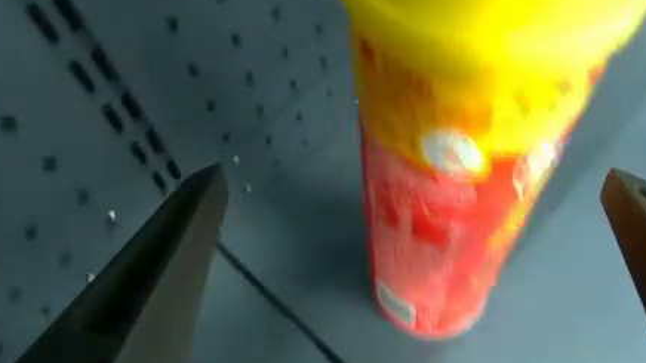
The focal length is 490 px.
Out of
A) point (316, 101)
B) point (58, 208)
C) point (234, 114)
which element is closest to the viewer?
point (58, 208)

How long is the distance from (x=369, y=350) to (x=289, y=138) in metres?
0.138

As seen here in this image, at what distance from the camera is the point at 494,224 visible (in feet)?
0.513

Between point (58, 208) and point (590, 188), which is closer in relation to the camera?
point (58, 208)

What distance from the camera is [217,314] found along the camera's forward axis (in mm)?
284

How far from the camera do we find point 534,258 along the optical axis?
0.911 ft

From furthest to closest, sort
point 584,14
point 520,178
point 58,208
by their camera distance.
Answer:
1. point 58,208
2. point 520,178
3. point 584,14

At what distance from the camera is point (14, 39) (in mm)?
180

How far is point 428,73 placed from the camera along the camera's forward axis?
0.106 m

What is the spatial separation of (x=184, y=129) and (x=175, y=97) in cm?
2.0

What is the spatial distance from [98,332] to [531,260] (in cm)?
25.2

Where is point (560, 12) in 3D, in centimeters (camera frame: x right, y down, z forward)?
(4.7, -3.3, 9.3)

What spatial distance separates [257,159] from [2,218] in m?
0.131

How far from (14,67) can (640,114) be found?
0.363 meters

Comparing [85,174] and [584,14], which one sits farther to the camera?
[85,174]

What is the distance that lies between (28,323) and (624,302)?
12.24 inches

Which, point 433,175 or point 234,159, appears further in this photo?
point 234,159

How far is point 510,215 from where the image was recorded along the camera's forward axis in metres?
0.155

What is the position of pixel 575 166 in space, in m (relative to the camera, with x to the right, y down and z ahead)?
(0.168, -0.010, 0.310)

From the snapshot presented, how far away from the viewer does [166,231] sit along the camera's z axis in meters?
0.105

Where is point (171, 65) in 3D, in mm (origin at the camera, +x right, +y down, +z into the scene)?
(-66, -50, 228)

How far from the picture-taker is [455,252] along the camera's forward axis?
0.565 feet

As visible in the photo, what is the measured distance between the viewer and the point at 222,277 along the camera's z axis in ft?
0.973
